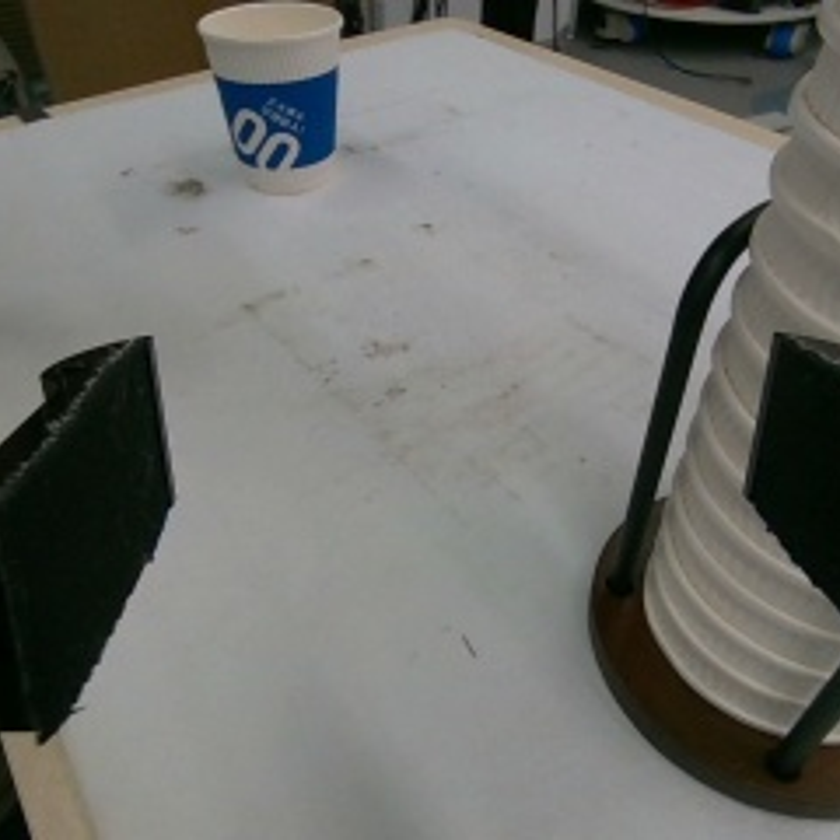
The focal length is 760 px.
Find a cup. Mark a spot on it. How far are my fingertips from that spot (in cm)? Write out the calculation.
Where the fingertips would meet: at (459, 463), depth ≈ 11.2 cm
Cup: at (267, 40), depth ≈ 39.7 cm
Ahead = object depth - fingertip depth = 39.7 - 11.2 = 28.5 cm
Right of the fingertips ≈ -7.7 cm
Down from the fingertips ≈ -20.5 cm
Straight-line distance = sqrt(ahead^2 + right^2 + down^2) = sqrt(28.5^2 + (-7.7)^2 + (-20.5)^2) = 35.9 cm
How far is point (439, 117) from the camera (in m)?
0.555
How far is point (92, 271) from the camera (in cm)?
40.6
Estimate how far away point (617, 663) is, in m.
0.220
